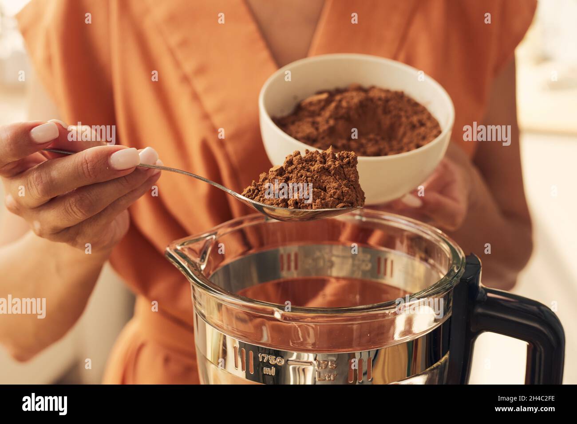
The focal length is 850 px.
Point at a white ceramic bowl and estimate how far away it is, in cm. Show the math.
Position in the image: (364, 74)
Edges: (265, 83), (445, 147)
Size in pixels = sqrt((445 - 265)^2 + (147 - 83)^2) = 191 px
Real size ≈ 12.1 cm
Depth = focal length * real size / size in pixels = 850 * 12.1 / 191 = 53.8 cm
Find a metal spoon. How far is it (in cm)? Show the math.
Position in the image: (248, 201)
Edges: (45, 149), (359, 208)
Size in pixels = sqrt((359 - 45)^2 + (208 - 149)^2) = 319 px
Real size ≈ 16.7 cm
Depth = focal length * real size / size in pixels = 850 * 16.7 / 319 = 44.5 cm
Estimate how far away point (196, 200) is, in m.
0.640
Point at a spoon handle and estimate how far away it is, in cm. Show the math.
Position in the image: (165, 169)
Edges: (44, 149), (239, 195)
Size in pixels = sqrt((239 - 44)^2 + (195 - 149)^2) = 200 px
Real size ≈ 10.4 cm
Depth = focal length * real size / size in pixels = 850 * 10.4 / 200 = 44.2 cm
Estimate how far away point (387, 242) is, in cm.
48.7
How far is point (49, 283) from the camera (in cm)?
65.1
